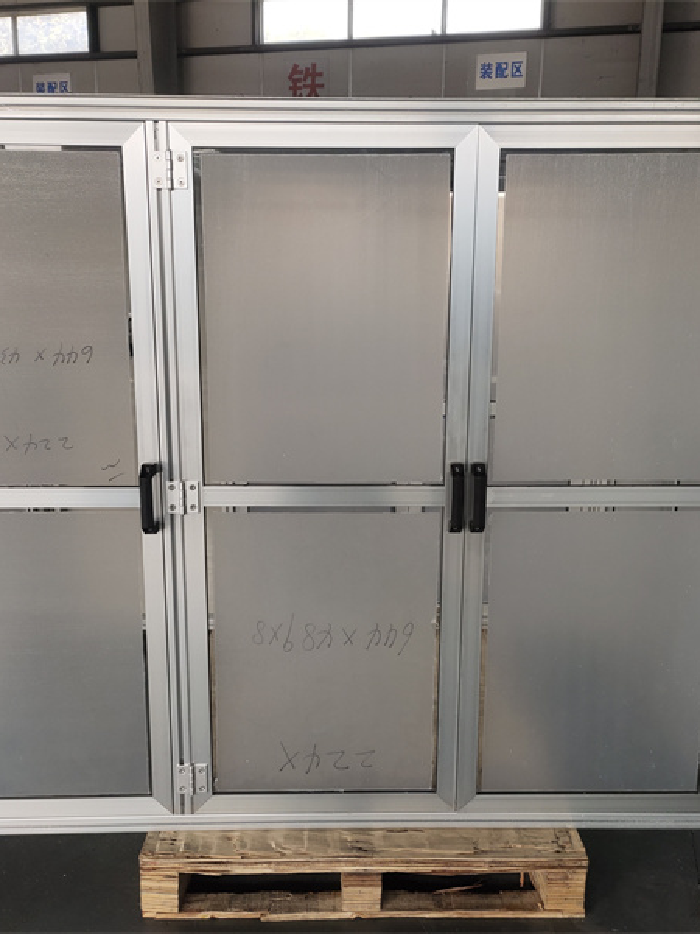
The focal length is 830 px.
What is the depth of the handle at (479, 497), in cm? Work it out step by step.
Edges: (479, 462), (477, 533)
Actual size: about 14.5 cm
Apparent size = sqrt((479 - 477)^2 + (533 - 462)^2) = 71 px
Depth = focal length * actual size / apparent size = 830 * 14.5 / 71 = 169.5 cm
